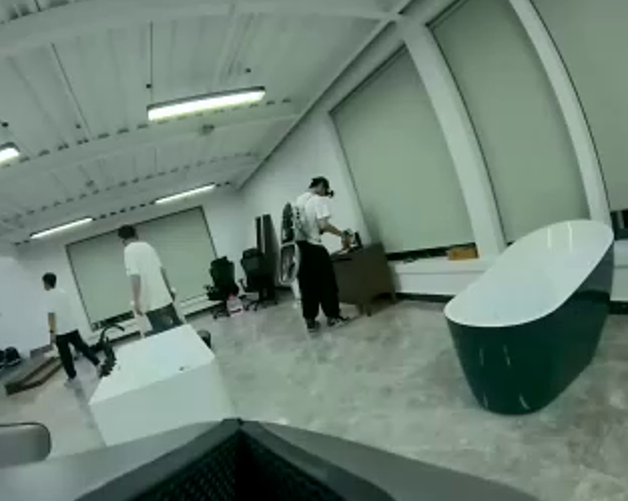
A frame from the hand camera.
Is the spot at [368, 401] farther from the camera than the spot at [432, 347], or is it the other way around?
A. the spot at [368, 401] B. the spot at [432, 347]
B
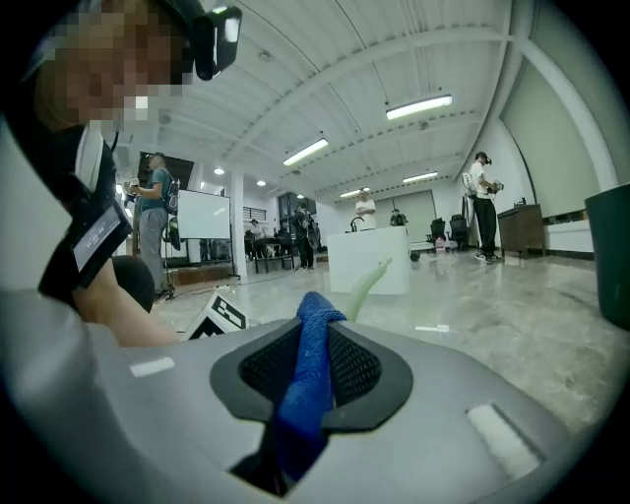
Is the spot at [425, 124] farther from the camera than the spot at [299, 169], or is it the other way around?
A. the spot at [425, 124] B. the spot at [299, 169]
B
